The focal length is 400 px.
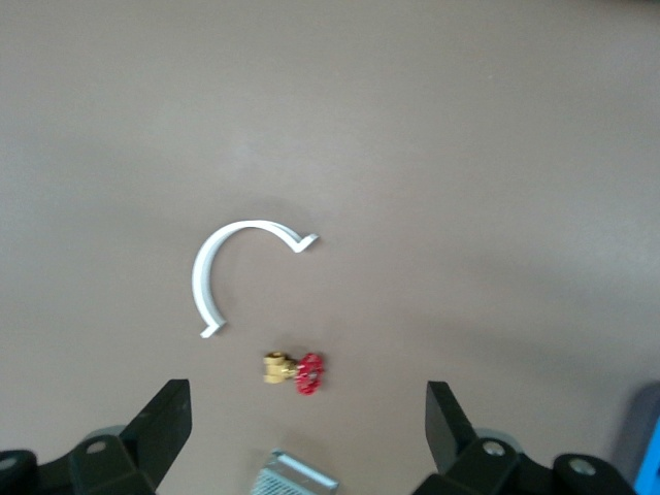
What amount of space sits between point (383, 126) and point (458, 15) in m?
0.15

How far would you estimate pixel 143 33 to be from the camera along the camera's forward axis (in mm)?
526

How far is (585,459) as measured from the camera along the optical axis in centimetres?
9.7

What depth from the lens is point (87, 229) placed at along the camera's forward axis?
1.877 feet

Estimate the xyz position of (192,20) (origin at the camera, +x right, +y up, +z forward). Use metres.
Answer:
(-0.182, 0.299, 0.511)

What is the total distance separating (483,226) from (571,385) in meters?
0.21

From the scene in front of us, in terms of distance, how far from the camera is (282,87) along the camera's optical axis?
0.50 metres

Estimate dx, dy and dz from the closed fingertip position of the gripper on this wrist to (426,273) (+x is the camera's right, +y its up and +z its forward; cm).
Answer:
(12.3, 3.6, 32.1)

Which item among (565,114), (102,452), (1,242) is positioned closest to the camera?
(102,452)

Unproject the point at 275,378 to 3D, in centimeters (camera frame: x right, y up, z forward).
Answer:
(-7.4, -16.3, 51.2)

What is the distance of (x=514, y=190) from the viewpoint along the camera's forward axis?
1.500 feet

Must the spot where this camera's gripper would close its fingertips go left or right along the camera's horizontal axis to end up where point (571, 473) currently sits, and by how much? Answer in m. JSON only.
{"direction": "right", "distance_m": 0.066}

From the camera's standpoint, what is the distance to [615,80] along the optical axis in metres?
0.43

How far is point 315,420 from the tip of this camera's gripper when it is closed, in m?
0.40

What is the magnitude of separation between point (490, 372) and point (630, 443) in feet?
0.57

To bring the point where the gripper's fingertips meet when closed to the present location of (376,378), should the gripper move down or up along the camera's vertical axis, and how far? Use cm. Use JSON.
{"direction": "down", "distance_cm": 10.0}

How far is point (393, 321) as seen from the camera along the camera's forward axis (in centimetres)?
49.9

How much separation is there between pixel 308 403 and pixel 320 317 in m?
0.12

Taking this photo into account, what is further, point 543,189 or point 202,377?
point 202,377

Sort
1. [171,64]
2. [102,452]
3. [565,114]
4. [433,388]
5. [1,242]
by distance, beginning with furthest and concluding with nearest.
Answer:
[1,242]
[171,64]
[565,114]
[433,388]
[102,452]

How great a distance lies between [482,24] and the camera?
1.466ft

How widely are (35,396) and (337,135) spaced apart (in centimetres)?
61.1

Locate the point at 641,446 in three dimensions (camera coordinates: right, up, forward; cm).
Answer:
(35.6, -22.4, 45.8)

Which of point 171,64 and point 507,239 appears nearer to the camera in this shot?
point 507,239

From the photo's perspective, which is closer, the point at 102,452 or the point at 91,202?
the point at 102,452

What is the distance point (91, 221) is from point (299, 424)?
41.1cm

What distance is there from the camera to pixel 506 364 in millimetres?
478
